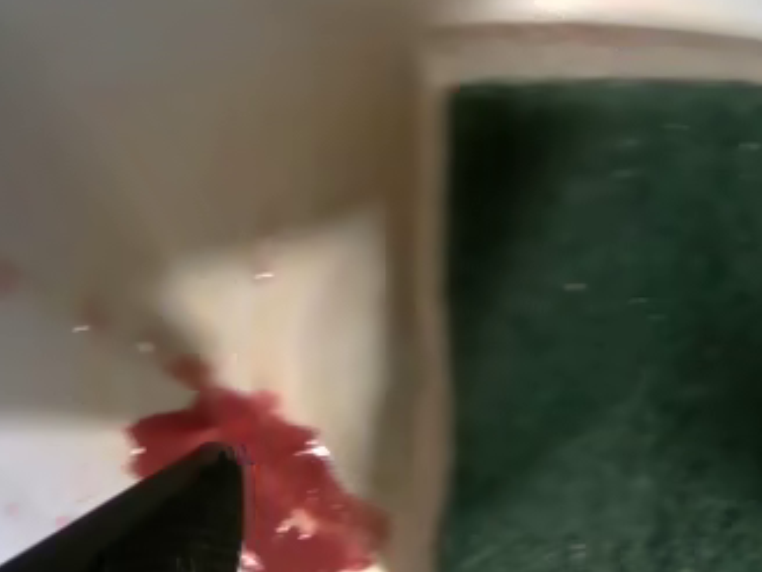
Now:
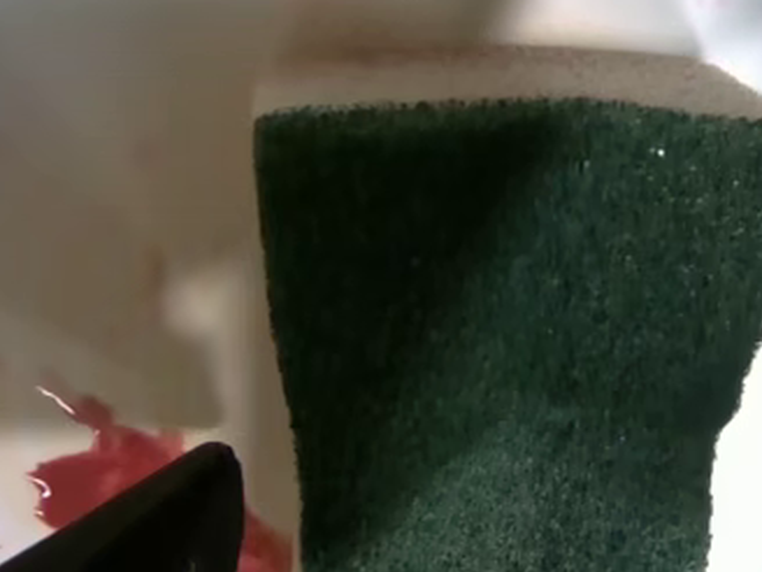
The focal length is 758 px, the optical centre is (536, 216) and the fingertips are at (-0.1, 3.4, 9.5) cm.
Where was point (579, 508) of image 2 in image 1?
[696, 485]
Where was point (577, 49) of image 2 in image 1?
[703, 34]
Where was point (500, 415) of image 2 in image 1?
[634, 392]
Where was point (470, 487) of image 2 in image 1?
[597, 461]
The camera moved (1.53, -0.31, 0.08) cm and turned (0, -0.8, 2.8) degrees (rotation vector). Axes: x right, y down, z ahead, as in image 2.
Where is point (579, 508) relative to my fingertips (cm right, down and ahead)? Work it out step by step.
Same point in image 1: (696, 485)
Lens distortion: small
With the camera's turn undone = (696, 485) rotated by (0, 0.8, -2.8) degrees = (720, 477)
Parallax in x = 720 - 579 = 141 px
Pixels from centre = 720 - 536 = 184 px
Depth = (focal length × move right - pixels from centre × move ahead) / parallax = (758 × 1.53 - 184 × 0.08) / 141 = (1159.74 - 14.72) / 141 = 1145.02 / 141 = 8.1 cm
Right of the camera = (x - centre x) × depth / focal length = (579 - 536) × 8.1 / 758 = 0.5 cm
Down from the camera = (y - centre y) × depth / focal length = (508 - 216) × 8.1 / 758 = 3.1 cm
Offset = (right, down, depth) - fingertips = (0.5, 3.1, 8.1) - (-0.1, 3.4, 9.5) = (0.6, -0.3, -1.4) cm
Between the fingers? yes
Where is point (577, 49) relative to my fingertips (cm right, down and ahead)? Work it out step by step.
Same point in image 1: (703, 34)
Lens distortion: small
With the camera's turn undone = (703, 34) rotated by (0, 0.8, -2.8) degrees = (705, 25)
Parallax in x = 705 - 577 = 128 px
Pixels from centre = 705 - 536 = 169 px
Depth = (focal length × move right - pixels from centre × move ahead) / parallax = (758 × 1.53 - 169 × 0.08) / 128 = (1159.74 - 13.52) / 128 = 1146.22 / 128 = 9.0 cm
Right of the camera = (x - centre x) × depth / focal length = (577 - 536) × 9.0 / 758 = 0.5 cm
Down from the camera = (y - centre y) × depth / focal length = (49 - 216) × 9.0 / 758 = -2.0 cm
Offset = (right, down, depth) - fingertips = (0.5, -2.0, 9.0) - (-0.1, 3.4, 9.5) = (0.6, -5.4, -0.5) cm
Between the fingers? no
